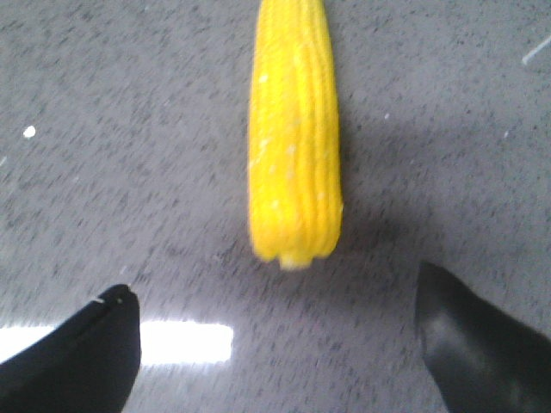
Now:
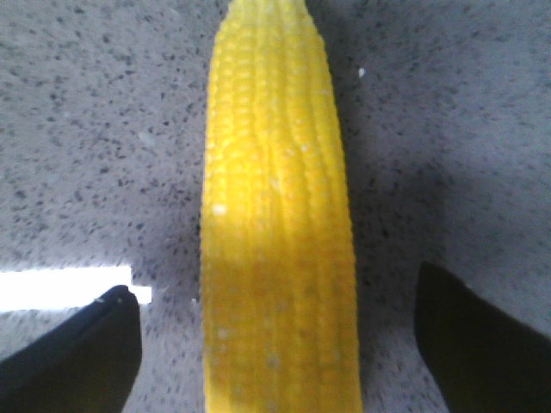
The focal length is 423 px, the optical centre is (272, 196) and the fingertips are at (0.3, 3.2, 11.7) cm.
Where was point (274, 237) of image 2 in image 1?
[292, 94]
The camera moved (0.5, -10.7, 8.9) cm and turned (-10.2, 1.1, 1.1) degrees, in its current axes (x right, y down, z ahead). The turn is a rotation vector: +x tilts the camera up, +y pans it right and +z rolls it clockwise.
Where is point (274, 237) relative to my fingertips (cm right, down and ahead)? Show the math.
Match in image 1: (292, 94)
Lens distortion: small
With the camera's turn undone = (292, 94) rotated by (10.2, -1.1, -1.1) degrees = (282, 10)
Parallax in y = 10 − 237 = -227 px
Pixels from centre = 10 − 196 = -186 px
Depth = (focal length × move down − pixels from centre × move ahead) / parallax = (423 × (-10.7) − (-186) × 8.9) / (-227) = (-4526.1 − (-1655.4)) / (-227) = -2870.7 / (-227) = 12.6 cm
Right of the camera = (x − centre x) × depth / focal length = (274 − 272) × 12.6 / 423 = 0.1 cm
Down from the camera = (y − centre y) × depth / focal length = (237 − 196) × 12.6 / 423 = 1.2 cm
From the fingertips = (right, down, depth) − fingertips = (0.1, 1.2, 12.6) − (0.3, 3.2, 11.7) = (-0.2, -2.0, 0.9) cm
Between the fingers? no
